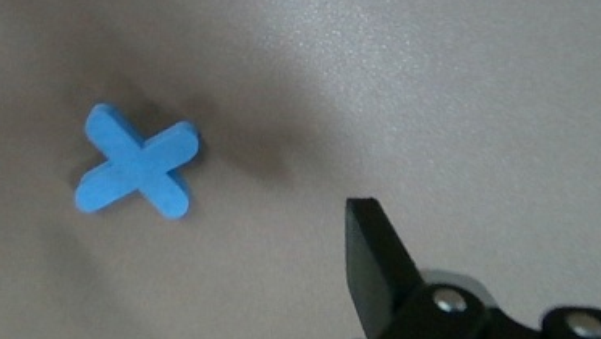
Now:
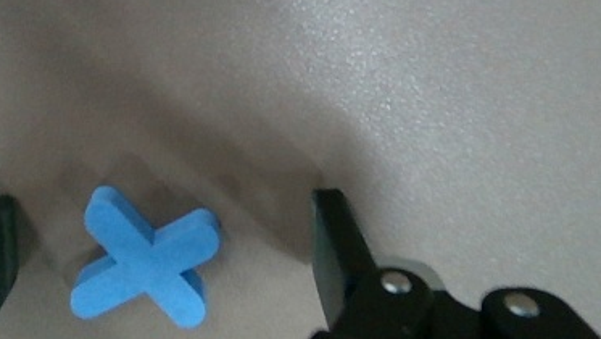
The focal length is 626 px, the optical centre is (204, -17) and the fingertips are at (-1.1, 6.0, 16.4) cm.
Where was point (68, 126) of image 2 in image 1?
[70, 55]
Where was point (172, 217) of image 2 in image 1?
[159, 128]
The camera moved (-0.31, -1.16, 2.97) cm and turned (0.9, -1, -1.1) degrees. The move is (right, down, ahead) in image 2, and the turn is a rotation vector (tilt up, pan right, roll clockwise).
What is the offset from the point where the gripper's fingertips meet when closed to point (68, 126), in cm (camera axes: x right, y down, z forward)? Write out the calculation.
Same point in image 1: (70, 55)
Lens distortion: small
With the camera's turn undone = (70, 55) rotated by (-0.9, 1, 1.1) degrees = (80, 62)
Parallax in y = 62 - 126 = -64 px
Pixels from centre = 62 - (-17) = 79 px
Depth = (focal length * move down - pixels from centre * move ahead) / parallax = (626 * (-1.16) - 79 * 2.97) / (-64) = (-726.16 - 234.63) / (-64) = -960.79 / (-64) = 15.0 cm
Right of the camera = (x - centre x) * depth / focal length = (68 - 204) * 15.0 / 626 = -3.3 cm
Down from the camera = (y - centre y) * depth / focal length = (126 - (-17)) * 15.0 / 626 = 3.4 cm
Offset = (right, down, depth) - fingertips = (-3.3, 3.4, 15.0) - (-1.1, 6.0, 16.4) = (-2.2, -2.6, -1.4) cm
Is that point where the fingertips would close? no
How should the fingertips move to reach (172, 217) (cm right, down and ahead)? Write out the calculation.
Same point in image 1: (159, 128)
Lens distortion: small
With the camera's turn undone = (159, 128) rotated by (-0.9, 1, 1.1) degrees = (167, 137)
Parallax in y = 137 - 217 = -80 px
Pixels from centre = 137 - (-17) = 154 px
Depth = (focal length * move down - pixels from centre * move ahead) / parallax = (626 * (-1.16) - 154 * 2.97) / (-80) = (-726.16 - 457.38) / (-80) = -1183.54 / (-80) = 14.8 cm
Right of the camera = (x - centre x) * depth / focal length = (172 - 204) * 14.8 / 626 = -0.8 cm
Down from the camera = (y - centre y) * depth / focal length = (217 - (-17)) * 14.8 / 626 = 5.5 cm
Offset = (right, down, depth) - fingertips = (-0.8, 5.5, 14.8) - (-1.1, 6.0, 16.4) = (0.3, -0.5, -1.6) cm
Is that point where the fingertips would close? yes
